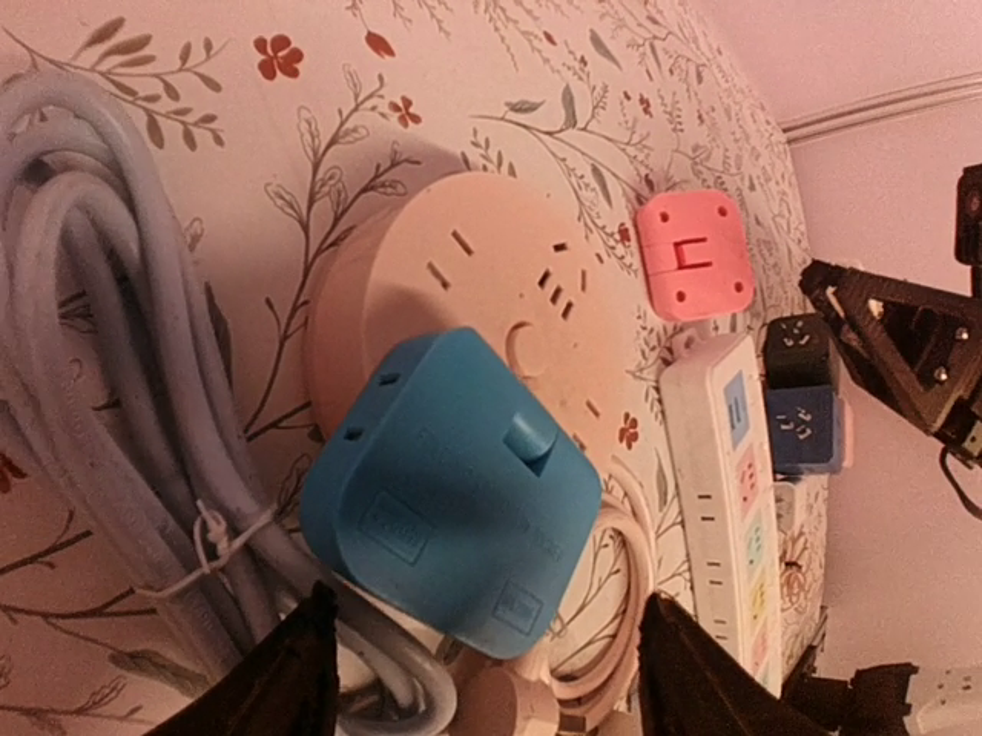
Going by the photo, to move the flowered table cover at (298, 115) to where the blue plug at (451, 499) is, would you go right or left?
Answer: right
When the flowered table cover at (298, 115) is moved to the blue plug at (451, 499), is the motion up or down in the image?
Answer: down
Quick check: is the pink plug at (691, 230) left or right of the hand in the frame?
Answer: right
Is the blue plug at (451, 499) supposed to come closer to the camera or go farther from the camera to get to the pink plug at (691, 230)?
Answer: farther
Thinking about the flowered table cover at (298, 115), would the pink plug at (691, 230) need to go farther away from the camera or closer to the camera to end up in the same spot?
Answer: closer
